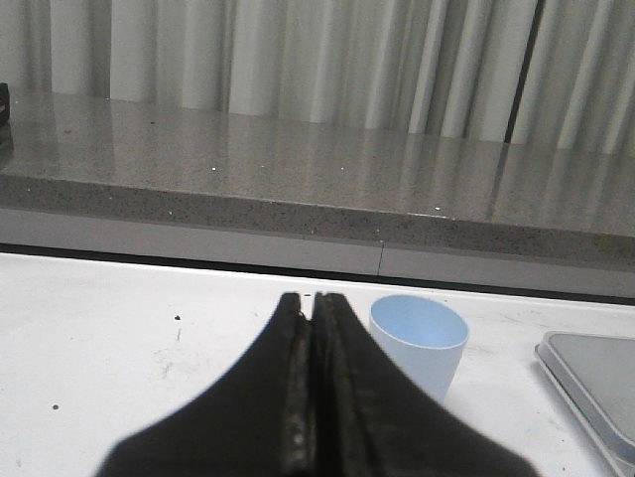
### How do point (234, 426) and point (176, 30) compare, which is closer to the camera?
point (234, 426)

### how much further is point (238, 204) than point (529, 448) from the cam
19.7 centimeters

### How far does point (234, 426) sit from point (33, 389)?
38.5 centimeters

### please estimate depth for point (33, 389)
37.3 centimeters

